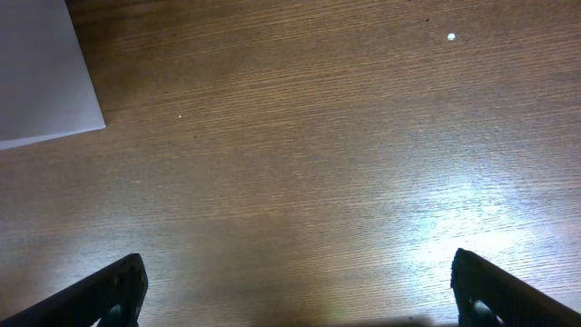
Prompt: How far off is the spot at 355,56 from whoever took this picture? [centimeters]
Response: roughly 22.6cm

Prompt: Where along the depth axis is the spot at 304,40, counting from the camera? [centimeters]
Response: roughly 22.6cm

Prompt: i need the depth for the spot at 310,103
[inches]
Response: roughly 9.3in

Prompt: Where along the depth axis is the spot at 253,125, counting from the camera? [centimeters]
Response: roughly 24.3cm

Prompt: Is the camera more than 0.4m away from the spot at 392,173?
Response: no

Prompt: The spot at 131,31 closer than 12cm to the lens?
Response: no

